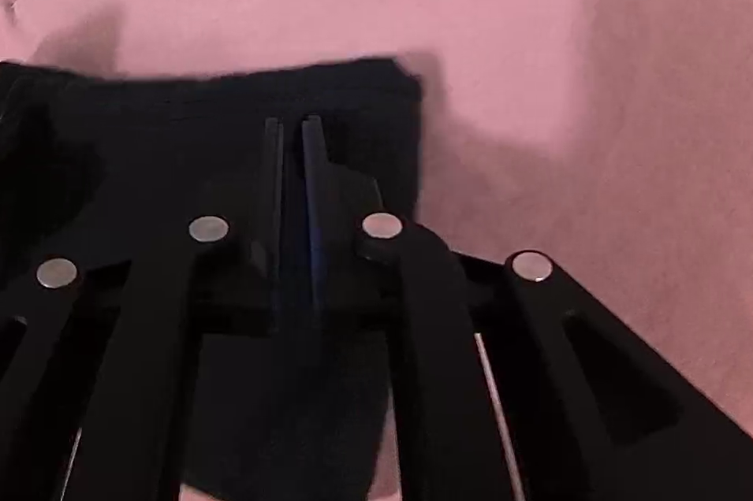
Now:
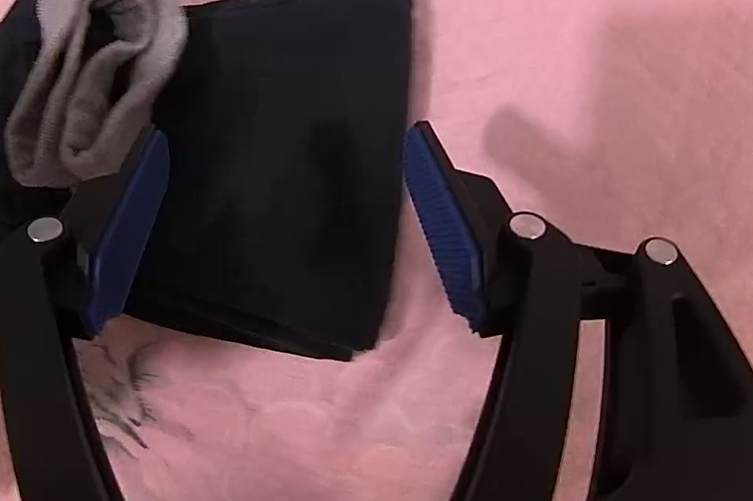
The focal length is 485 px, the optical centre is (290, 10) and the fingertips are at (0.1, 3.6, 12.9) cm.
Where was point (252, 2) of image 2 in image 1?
[207, 93]
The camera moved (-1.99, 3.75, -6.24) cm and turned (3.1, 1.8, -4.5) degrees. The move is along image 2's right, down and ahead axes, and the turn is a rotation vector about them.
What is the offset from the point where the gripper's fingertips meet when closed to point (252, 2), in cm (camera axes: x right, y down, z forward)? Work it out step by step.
In image 1: (207, 93)
Lens distortion: small
Without the rotation = (207, 93) rotated by (-3.1, -1.8, 4.5) degrees = (183, 113)
Parallax in y = 113 - 2 = 111 px
Pixels from centre = 113 - 10 = 103 px
Depth = (focal length * move down - pixels from centre * move ahead) / parallax = (485 * 3.75 - 103 * (-6.24)) / 111 = (1818.75 - (-642.72)) / 111 = 2461.47 / 111 = 22.2 cm
Right of the camera = (x - centre x) * depth / focal length = (252 - 290) * 22.2 / 485 = -1.7 cm
Down from the camera = (y - centre y) * depth / focal length = (2 - 10) * 22.2 / 485 = -0.4 cm
Offset = (right, down, depth) - fingertips = (-1.7, -0.4, 22.2) - (0.1, 3.6, 12.9) = (-1.8, -4.0, 9.3) cm
Would the fingertips close on that exact spot? no
